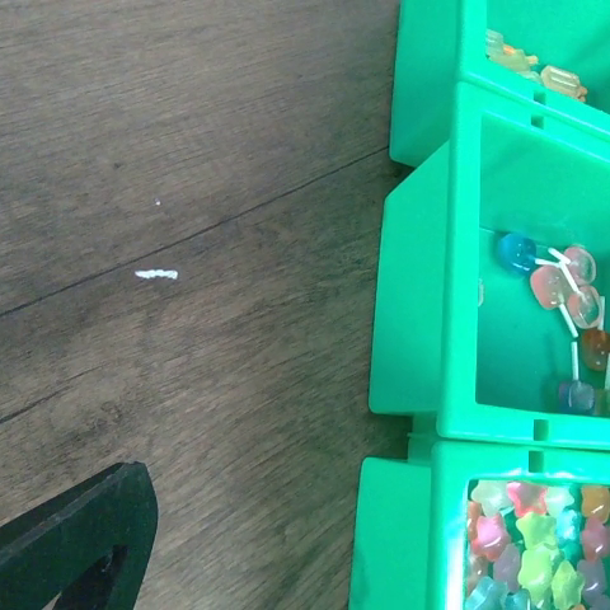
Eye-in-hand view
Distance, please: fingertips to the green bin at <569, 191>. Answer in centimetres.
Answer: approx. 17.5 cm
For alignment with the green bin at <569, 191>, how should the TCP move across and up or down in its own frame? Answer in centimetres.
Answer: right by 8.4 cm / up by 2.6 cm
